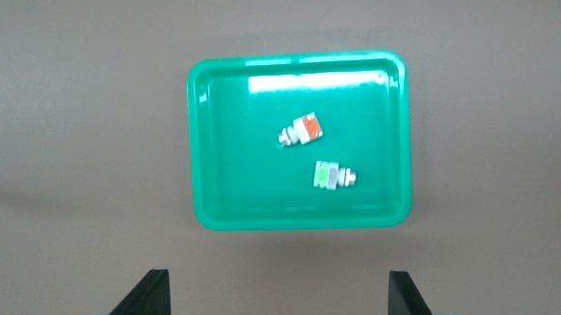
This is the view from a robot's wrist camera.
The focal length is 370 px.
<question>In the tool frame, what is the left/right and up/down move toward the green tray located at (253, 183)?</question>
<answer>7.1 centimetres left, then 4.7 centimetres down.</answer>
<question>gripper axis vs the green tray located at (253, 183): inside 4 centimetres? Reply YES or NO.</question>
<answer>NO.</answer>
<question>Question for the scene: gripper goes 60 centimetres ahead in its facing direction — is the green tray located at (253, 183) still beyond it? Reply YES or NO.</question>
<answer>NO.</answer>
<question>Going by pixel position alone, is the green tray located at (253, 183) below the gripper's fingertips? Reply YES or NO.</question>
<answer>NO.</answer>
